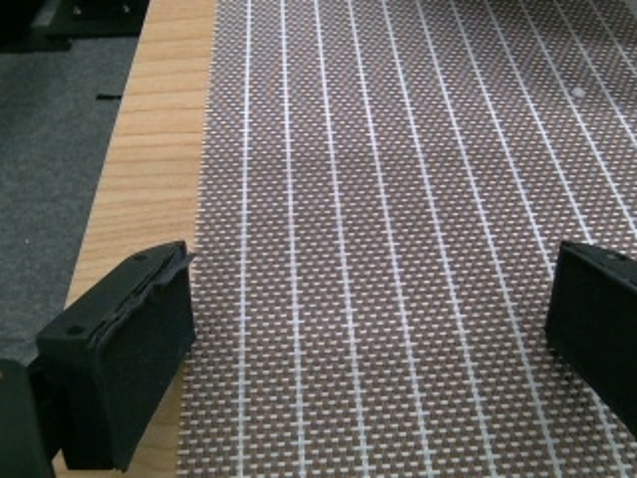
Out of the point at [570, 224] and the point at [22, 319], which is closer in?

The point at [570, 224].

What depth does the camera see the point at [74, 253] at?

About 90.8 cm.

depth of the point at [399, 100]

About 13.6 cm.

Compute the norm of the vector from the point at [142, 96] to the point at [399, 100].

About 8.4 cm.

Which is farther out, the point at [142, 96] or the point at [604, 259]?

The point at [142, 96].

